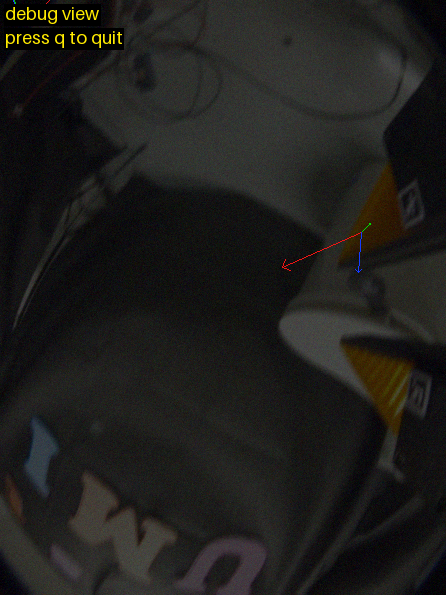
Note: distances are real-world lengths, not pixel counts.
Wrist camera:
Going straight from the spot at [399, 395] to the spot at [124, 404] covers 69.7 cm.
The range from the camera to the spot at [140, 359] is 62.6 cm.
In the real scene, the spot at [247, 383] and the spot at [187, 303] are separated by 28.7 cm, point to point.
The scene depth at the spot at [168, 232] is 74.0 cm.
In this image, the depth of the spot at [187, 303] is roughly 67.7 cm.
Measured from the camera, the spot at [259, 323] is 69.4 cm away.
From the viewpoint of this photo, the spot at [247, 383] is 65.0 cm away.
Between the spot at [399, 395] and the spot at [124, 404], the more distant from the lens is the spot at [124, 404].
